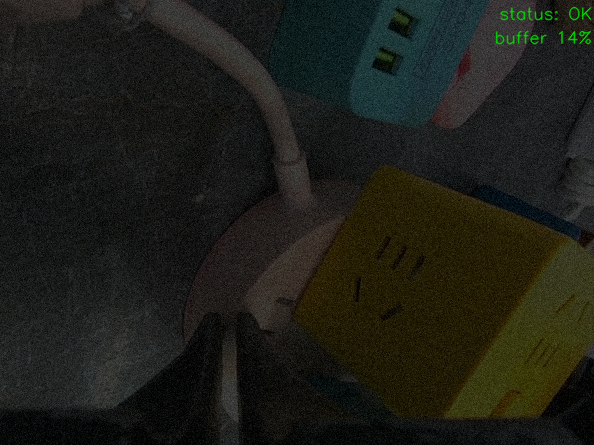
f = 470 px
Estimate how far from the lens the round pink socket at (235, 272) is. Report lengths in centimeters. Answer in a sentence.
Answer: I'd estimate 15.0cm.
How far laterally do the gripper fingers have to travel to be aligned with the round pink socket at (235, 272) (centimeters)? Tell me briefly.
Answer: Close to 0.3cm to the right.
